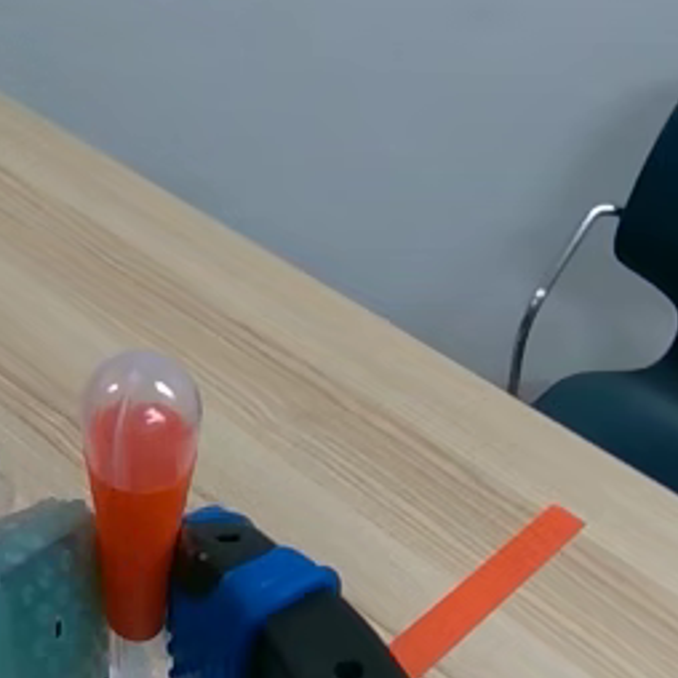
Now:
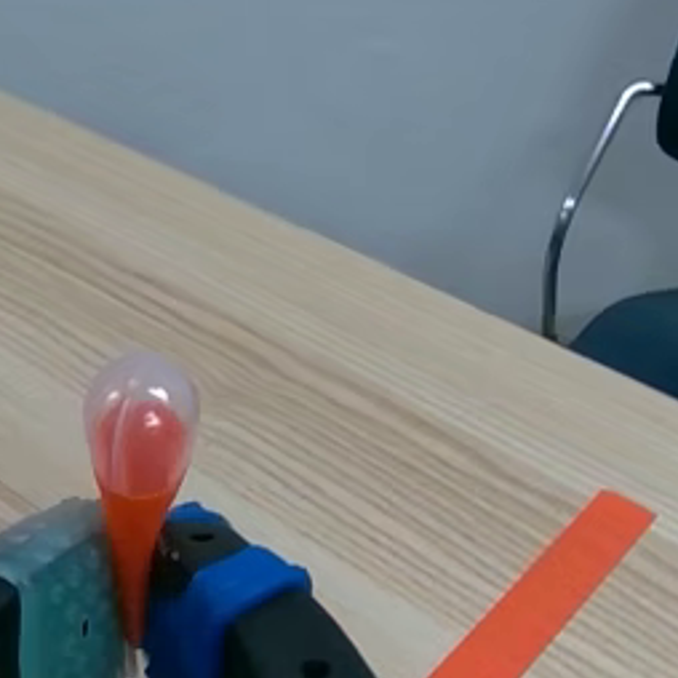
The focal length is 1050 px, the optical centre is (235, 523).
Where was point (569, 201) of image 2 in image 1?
[540, 291]
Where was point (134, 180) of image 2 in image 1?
[233, 253]
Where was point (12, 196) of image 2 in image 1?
[144, 255]
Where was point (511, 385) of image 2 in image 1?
[496, 430]
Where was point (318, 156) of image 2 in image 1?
[337, 228]
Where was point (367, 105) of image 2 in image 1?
[382, 192]
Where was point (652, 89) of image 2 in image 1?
[613, 211]
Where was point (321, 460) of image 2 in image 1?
[369, 466]
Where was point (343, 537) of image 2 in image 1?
[383, 516]
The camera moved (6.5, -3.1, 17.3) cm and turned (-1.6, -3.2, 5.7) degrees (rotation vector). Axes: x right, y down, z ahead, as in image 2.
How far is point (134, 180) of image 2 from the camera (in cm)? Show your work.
Match in image 1: (233, 253)
Lens distortion: small
Without the rotation = (233, 253) rotated by (1.6, 3.2, -5.7) degrees = (263, 220)
Parallax in x = 263 - 134 = 129 px
Pixels from centre = 263 - 235 = 28 px
Depth = (focal length * move right - pixels from centre * move ahead) / parallax = (1050 * 6.5 - 28 * 17.3) / 129 = (6825 - 484.4) / 129 = 6340.6 / 129 = 49.2 cm
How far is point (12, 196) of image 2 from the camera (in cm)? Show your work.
Match in image 1: (144, 255)
Lens distortion: small
Without the rotation = (144, 255) rotated by (1.6, 3.2, -5.7) degrees = (175, 232)
Parallax in x = 175 - 12 = 163 px
Pixels from centre = 175 - 235 = -60 px
Depth = (focal length * move right - pixels from centre * move ahead) / parallax = (1050 * 6.5 - (-60) * 17.3) / 163 = (6825 - (-1038)) / 163 = 7863 / 163 = 48.2 cm
